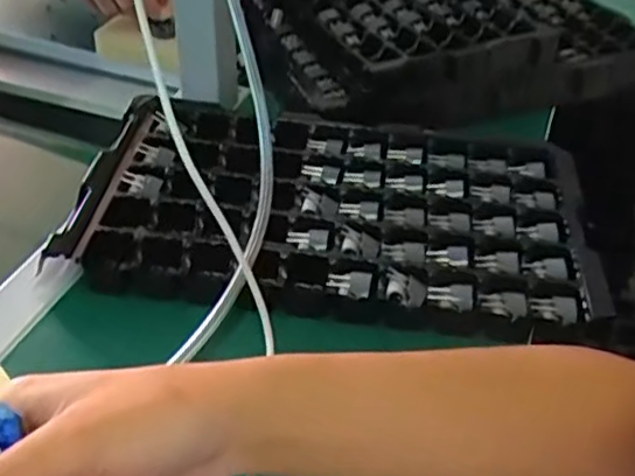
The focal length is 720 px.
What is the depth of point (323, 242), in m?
0.516
